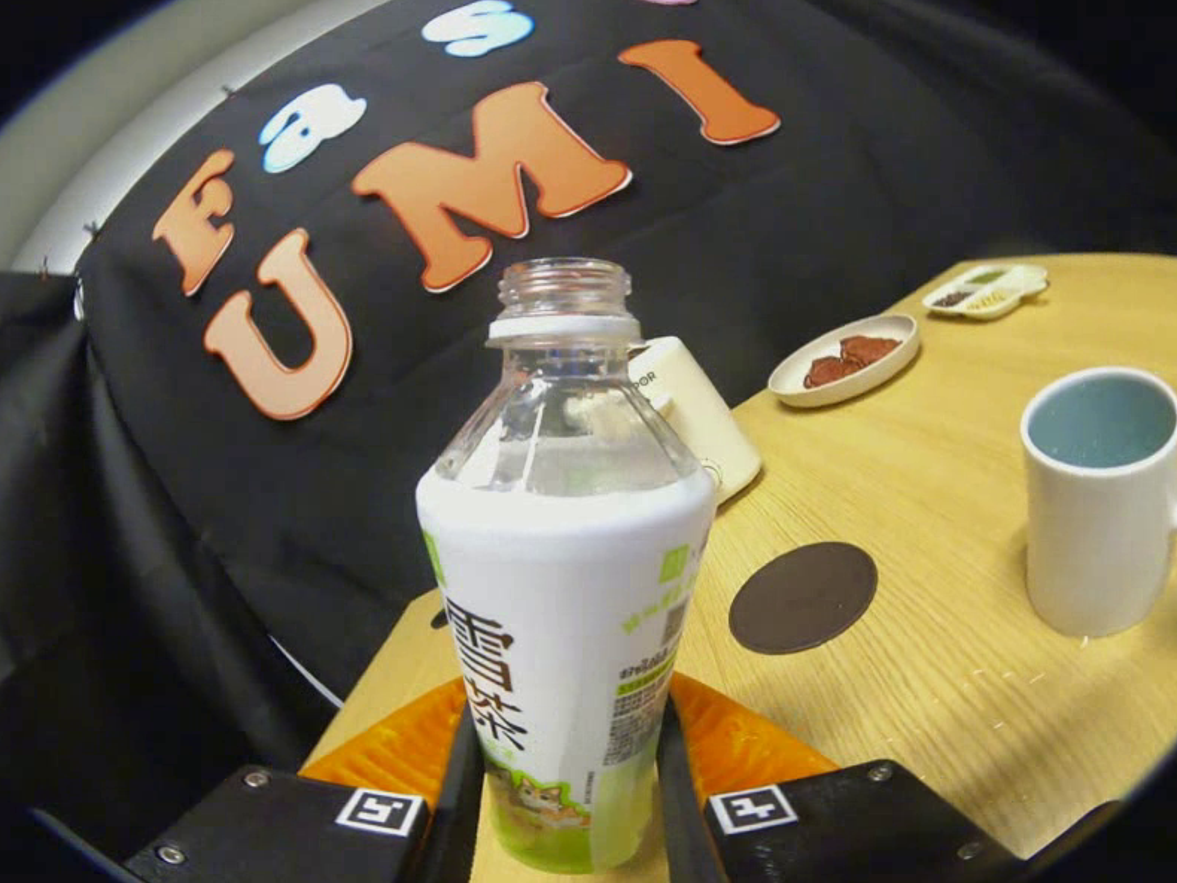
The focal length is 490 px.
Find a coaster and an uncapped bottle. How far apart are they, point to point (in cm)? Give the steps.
Coaster: at (803, 597), depth ≈ 25.8 cm
Uncapped bottle: at (566, 621), depth ≈ 8.1 cm
Difference in the image plane ≈ 14.9 cm
Depth difference = 25.8 - 8.1 = 17.7 cm
Total distance = sqrt(difference in the image plane^2 + depth difference^2) = sqrt(14.9^2 + 17.7^2) = 23.1 cm
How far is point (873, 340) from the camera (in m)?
0.498
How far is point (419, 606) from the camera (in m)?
0.685
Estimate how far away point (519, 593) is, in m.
0.080
